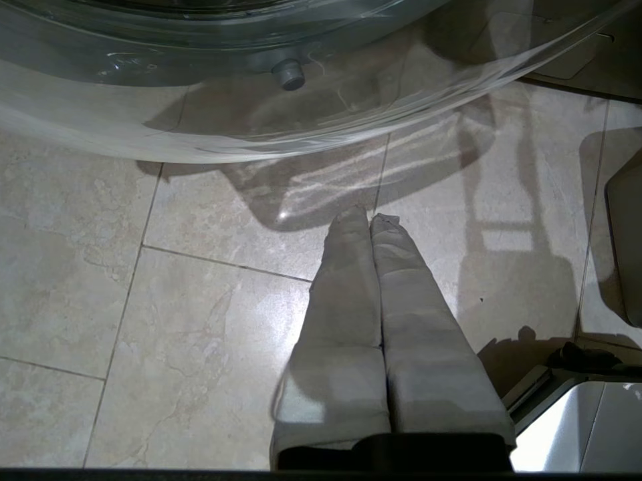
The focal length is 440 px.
I'd like the distance from the camera to pixel (592, 329). A rough figure will do. Answer: 65 cm
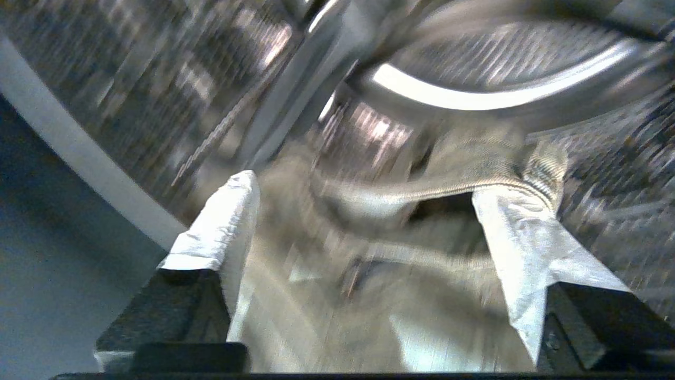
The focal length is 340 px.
I'd like the distance from the camera to pixel (46, 212). A rough figure will do. Answer: 16 cm
